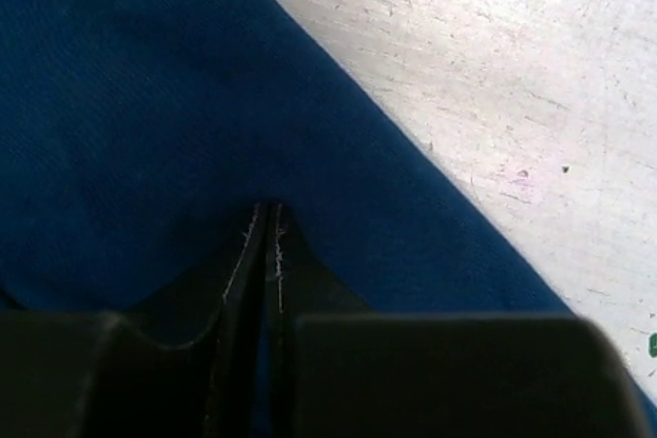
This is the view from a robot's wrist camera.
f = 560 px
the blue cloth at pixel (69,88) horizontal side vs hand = left
